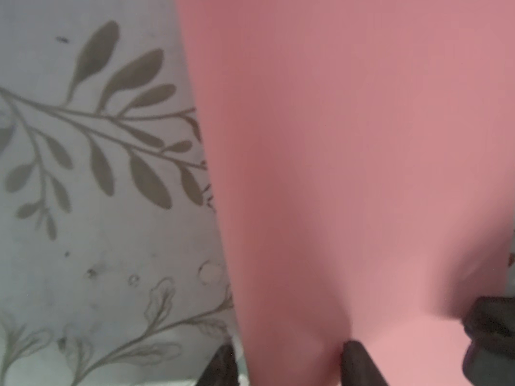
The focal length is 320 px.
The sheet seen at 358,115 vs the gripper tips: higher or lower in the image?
higher
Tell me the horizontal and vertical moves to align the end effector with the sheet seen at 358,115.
right 1.7 centimetres, then up 6.4 centimetres
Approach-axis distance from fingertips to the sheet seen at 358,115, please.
1.8 centimetres
